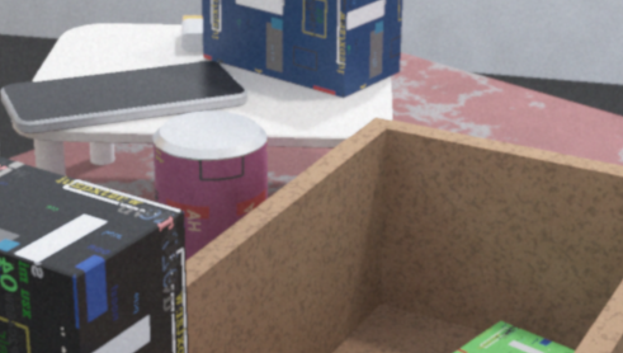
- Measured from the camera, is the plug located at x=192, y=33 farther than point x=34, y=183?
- Yes.
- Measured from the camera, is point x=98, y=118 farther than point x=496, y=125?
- No.
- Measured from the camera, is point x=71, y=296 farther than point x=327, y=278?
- No.
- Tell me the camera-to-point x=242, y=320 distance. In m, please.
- 0.690 meters from the camera.
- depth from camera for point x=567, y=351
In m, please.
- That's 0.758 meters.
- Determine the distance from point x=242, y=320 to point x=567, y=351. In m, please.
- Straight line: 0.188 meters.
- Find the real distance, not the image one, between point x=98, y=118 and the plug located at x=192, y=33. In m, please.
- About 0.147 meters apart.
